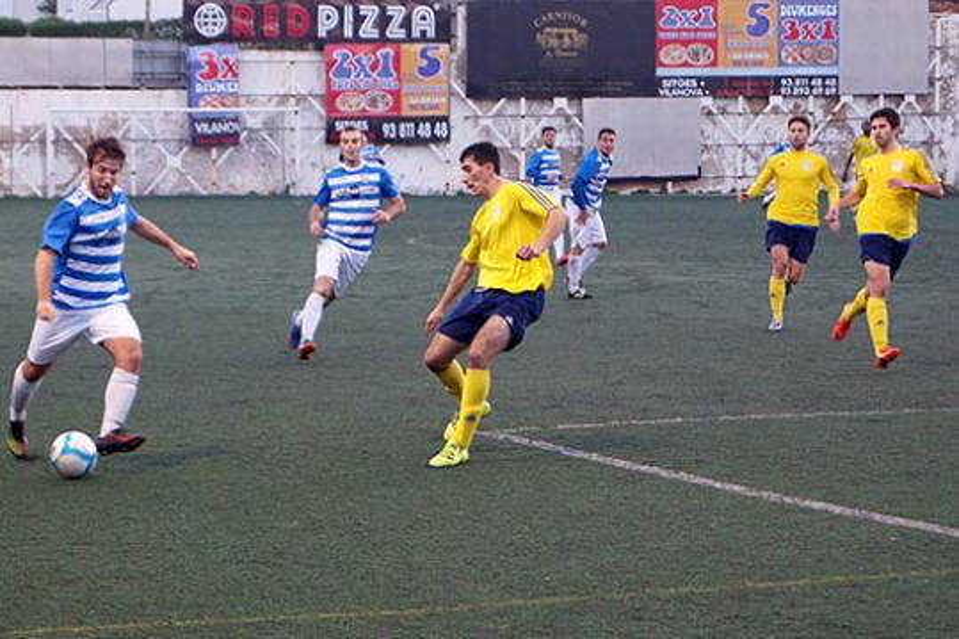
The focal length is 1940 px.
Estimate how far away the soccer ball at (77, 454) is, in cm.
939.1
